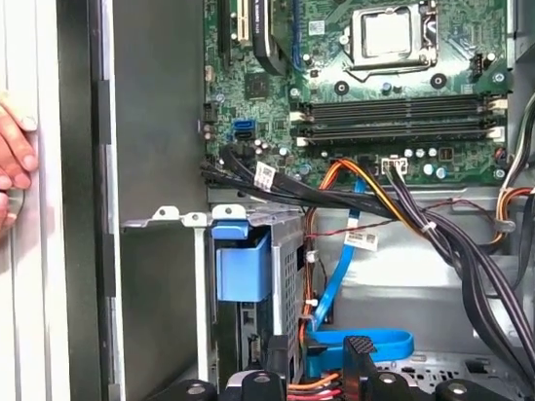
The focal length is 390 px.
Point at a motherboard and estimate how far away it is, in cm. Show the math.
Location: (371, 65)
Edge pixels: (205, 76), (509, 76)
Span in pixels = 509 − 205 = 304 px
Real span ≈ 24.7 cm
Depth = focal length × real span / span in pixels = 390 × 24.7 / 304 = 31.7 cm
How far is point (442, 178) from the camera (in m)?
0.302
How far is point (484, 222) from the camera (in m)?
0.306
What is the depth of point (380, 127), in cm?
30.4
